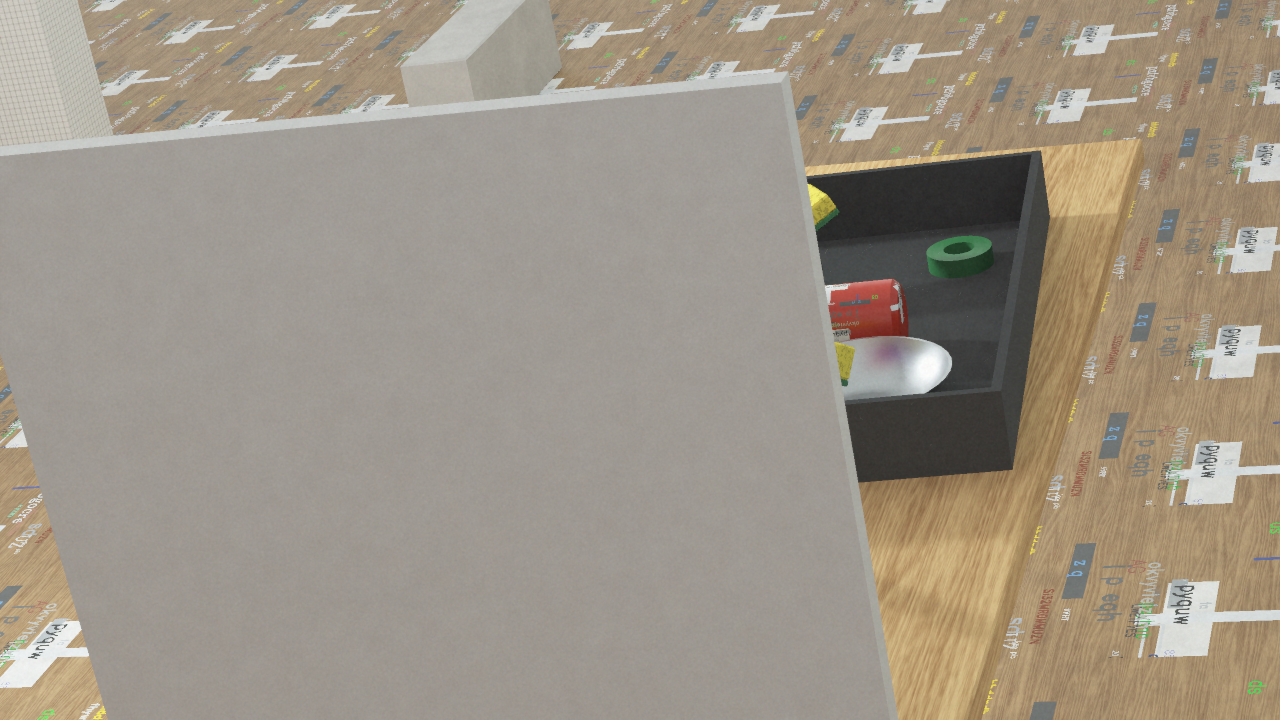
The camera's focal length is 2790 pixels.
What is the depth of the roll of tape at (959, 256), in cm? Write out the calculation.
Real size: about 6.5 cm
Opposite edges: (928, 262), (992, 251)
Size in pixels = sqrt((992 - 928)^2 + (262 - 251)^2) = 65 px
Depth = focal length * real size / size in pixels = 2790 * 6.5 / 65 = 279.0 cm
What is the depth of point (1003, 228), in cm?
291.4
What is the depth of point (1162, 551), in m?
3.593
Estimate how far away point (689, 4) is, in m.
6.444
